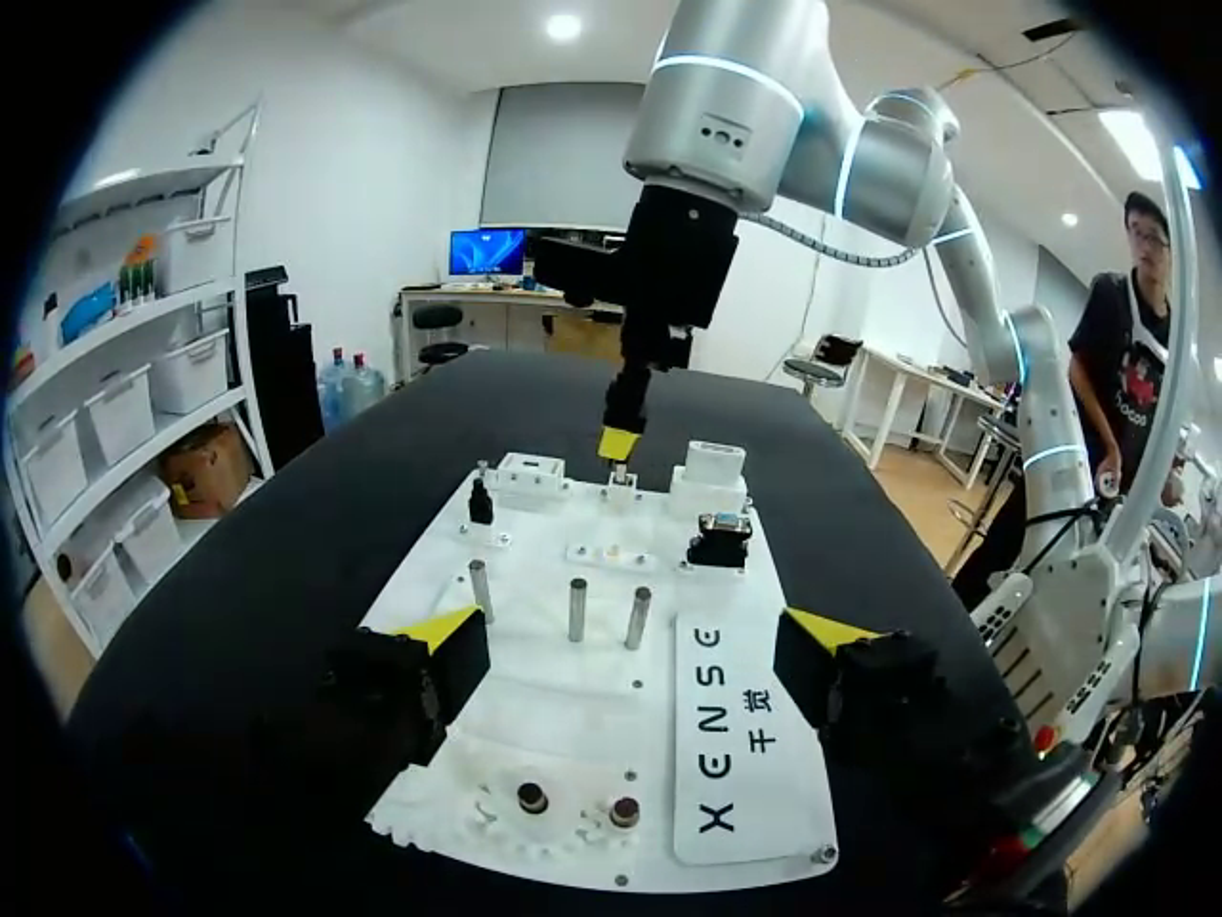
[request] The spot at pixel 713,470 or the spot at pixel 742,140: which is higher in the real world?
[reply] spot at pixel 742,140
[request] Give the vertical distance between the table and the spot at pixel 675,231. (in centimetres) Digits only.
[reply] 21.0
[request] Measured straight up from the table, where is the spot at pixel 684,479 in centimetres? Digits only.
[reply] 3.2
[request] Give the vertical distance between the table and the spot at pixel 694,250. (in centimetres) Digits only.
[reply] 20.0
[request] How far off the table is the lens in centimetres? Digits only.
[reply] 17.9
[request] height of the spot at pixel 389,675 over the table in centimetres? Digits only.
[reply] 10.7
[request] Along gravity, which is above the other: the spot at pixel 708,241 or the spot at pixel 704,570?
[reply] spot at pixel 708,241
